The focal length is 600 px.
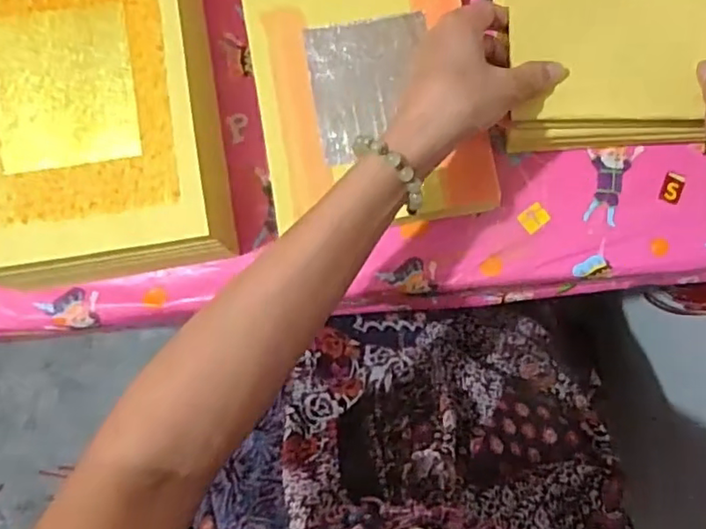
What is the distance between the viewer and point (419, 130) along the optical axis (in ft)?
1.074

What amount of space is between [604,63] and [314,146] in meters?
0.215

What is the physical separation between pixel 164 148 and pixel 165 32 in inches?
3.13

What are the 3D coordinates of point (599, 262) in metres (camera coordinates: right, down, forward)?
(0.186, -0.002, 0.426)

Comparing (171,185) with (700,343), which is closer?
(171,185)

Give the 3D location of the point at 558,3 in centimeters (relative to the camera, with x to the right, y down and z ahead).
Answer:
(14.6, -18.4, 40.1)

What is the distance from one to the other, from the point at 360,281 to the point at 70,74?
23.7 centimetres

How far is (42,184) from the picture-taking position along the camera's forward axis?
43.8 centimetres

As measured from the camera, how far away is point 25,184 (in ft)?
1.442

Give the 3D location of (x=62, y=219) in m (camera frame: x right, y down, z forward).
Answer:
(-0.182, -0.030, 0.433)

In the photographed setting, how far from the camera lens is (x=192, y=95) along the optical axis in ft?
1.418

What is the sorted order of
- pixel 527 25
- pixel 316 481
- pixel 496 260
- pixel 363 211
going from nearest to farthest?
pixel 363 211 < pixel 527 25 < pixel 496 260 < pixel 316 481

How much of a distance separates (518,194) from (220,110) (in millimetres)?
237

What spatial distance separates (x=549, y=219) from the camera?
1.429ft

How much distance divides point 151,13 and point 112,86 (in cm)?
5.6

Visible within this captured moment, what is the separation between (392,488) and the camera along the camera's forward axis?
17.51 inches

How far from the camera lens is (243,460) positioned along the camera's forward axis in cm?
56.1

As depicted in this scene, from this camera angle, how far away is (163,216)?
417mm

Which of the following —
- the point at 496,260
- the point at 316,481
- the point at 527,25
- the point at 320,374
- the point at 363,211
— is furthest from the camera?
the point at 320,374

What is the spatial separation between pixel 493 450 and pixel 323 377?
0.222 metres

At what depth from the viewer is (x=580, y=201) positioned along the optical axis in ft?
1.422

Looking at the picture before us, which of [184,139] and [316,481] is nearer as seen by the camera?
[184,139]

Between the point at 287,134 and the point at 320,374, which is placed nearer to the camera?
the point at 287,134
